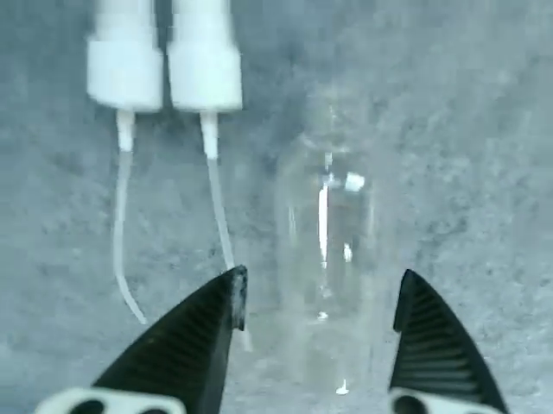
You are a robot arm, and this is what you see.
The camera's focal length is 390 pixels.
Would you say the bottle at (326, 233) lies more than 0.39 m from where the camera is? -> no
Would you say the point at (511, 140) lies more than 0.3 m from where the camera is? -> no
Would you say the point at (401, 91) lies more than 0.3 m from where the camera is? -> no
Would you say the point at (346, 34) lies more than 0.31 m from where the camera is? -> no
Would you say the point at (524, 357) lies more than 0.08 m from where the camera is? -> yes
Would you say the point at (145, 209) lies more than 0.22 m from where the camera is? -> no
